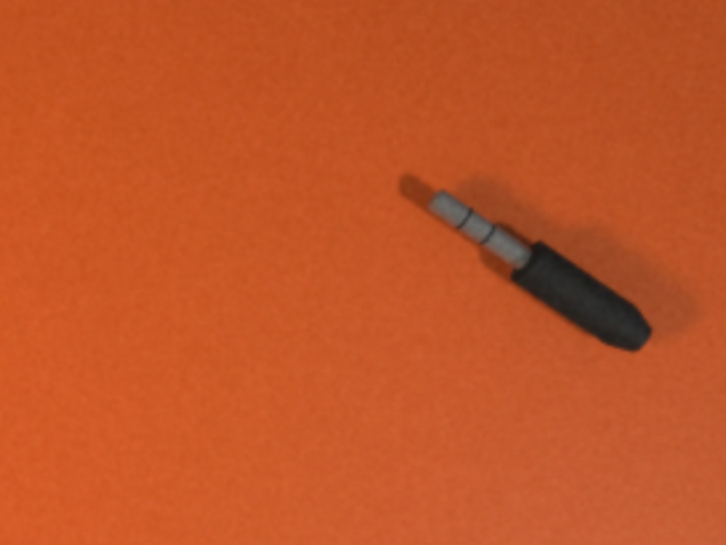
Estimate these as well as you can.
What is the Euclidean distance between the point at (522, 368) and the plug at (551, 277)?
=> 26 mm
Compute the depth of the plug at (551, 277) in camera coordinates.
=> 317 mm from the camera.
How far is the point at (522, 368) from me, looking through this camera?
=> I'd estimate 327 mm.
